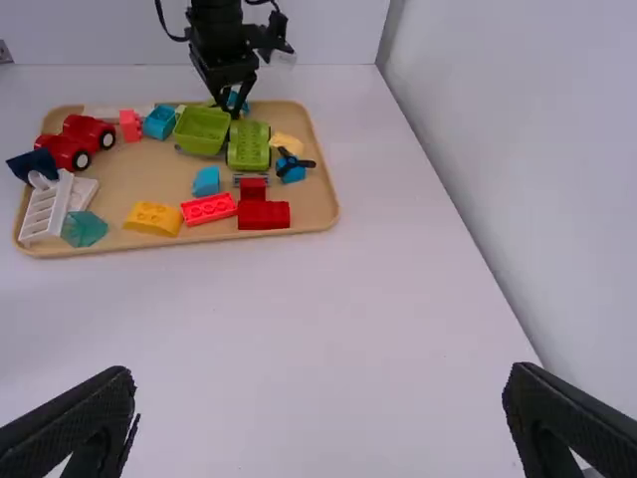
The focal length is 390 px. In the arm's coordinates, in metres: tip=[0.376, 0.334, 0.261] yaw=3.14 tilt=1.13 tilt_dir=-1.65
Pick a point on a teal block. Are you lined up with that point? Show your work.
Teal block: at (83, 229)
Where the gripper would land if lowered vertically: below the picture
Gap right in the picture ≈ -0.230 m
Gap up in the picture ≈ 0.254 m
Picture right, in the arm's axes = (cos(yaw), sin(yaw)) = (cos(3.14), sin(3.14)) = (-1.000, 0.002)
Picture up, in the arm's axes = (-sin(yaw), cos(yaw)) = (-0.002, -1.000)
Move = gap right × picture right + gap up × picture up = -0.230 × (-1.000, 0.002) + 0.254 × (-0.002, -1.000) = (0.229, -0.254) m
New position = tip + move = (0.376, 0.334) + (0.229, -0.254) = (0.605, 0.080) m
Distance to move = √(0.229² + (-0.254)²) = 0.342 m
Lined up (within 0.02 m)? 0.342 ≥ 0.02, so no
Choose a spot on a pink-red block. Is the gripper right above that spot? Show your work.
Pink-red block: at (213, 208)
Where the gripper would land if lowered vertically: below the picture
Gap right in the picture ≈ -0.093 m
Gap up in the picture ≈ 0.303 m
Picture right, in the arm's axes = (cos(yaw), sin(yaw)) = (cos(3.14), sin(3.14)) = (-1.000, 0.002)
Picture up, in the arm's axes = (-sin(yaw), cos(yaw)) = (-0.002, -1.000)
Move = gap right × picture right + gap up × picture up = -0.093 × (-1.000, 0.002) + 0.303 × (-0.002, -1.000) = (0.092, -0.303) m
New position = tip + move = (0.376, 0.334) + (0.092, -0.303) = (0.468, 0.031) m
Distance to move = √(0.092² + (-0.303)²) = 0.317 m
Lined up (within 0.02 m)? 0.317 ≥ 0.02, so no
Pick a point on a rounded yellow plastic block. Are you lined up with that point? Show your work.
Rounded yellow plastic block: at (149, 218)
Where the gripper would land if lowered vertically: below the picture
Gap right in the picture ≈ -0.160 m
Gap up in the picture ≈ 0.272 m
Picture right, in the arm's axes = (cos(yaw), sin(yaw)) = (cos(3.14), sin(3.14)) = (-1.000, 0.002)
Picture up, in the arm's axes = (-sin(yaw), cos(yaw)) = (-0.002, -1.000)
Move = gap right × picture right + gap up × picture up = -0.160 × (-1.000, 0.002) + 0.272 × (-0.002, -1.000) = (0.159, -0.272) m
New position = tip + move = (0.376, 0.334) + (0.159, -0.272) = (0.535, 0.062) m
Distance to move = √(0.159² + (-0.272)²) = 0.315 m
Lined up (within 0.02 m)? 0.315 ≥ 0.02, so no
